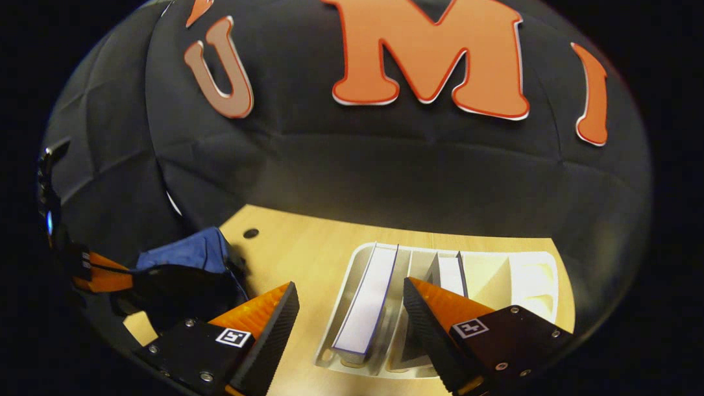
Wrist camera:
Prompt: Camera distance of the point at <296, 37>? In centimetres, please. Roughly is fine. Format: JSON
Response: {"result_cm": 27}

Prompt: How far does the point at <464, 254> sit from the point at <492, 282>? In centimetres, please. Roughly is fine. Format: JSON
Response: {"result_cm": 11}

Prompt: How far into the scene is the point at <322, 219>, counting from the camera? In centimetres, please. Roughly is fine. Format: JSON
Response: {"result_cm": 67}

Prompt: Which is nearer to the camera, would you say: the point at <337, 186> or the point at <464, 254>? Format: JSON
Response: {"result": "point at <464, 254>"}

Prompt: Find the depth of the point at <440, 300>. In centimetres, please. Roughly is fine. Format: JSON
Response: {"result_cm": 11}

Prompt: Does the camera see the point at <492, 282> from a shorter distance than the point at <249, 141>? Format: JSON
Response: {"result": true}

Prompt: what is distance between the point at <296, 37> and the point at <322, 219>
In centimetres, please. Roughly is fine. Format: JSON
Response: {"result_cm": 59}

